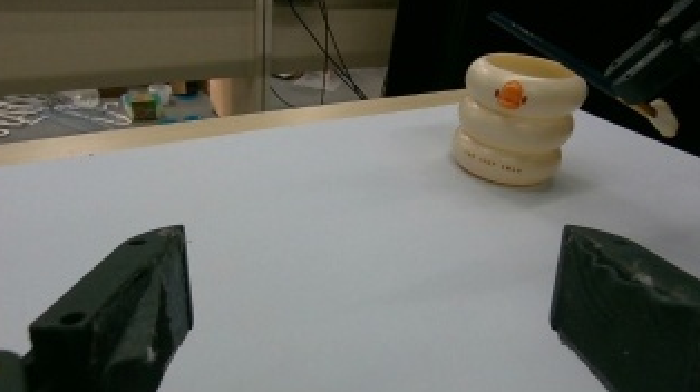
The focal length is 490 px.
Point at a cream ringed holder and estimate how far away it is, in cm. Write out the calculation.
Location: (518, 119)
Edge pixels: (459, 108), (572, 132)
Size in pixels = √((572 - 459)² + (132 - 108)²) = 116 px
Actual size ≈ 10.1 cm
Depth = focal length × actual size / size in pixels = 490 × 10.1 / 116 = 42.7 cm
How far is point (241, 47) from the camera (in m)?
1.761
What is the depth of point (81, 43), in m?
1.515
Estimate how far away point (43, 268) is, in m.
0.299
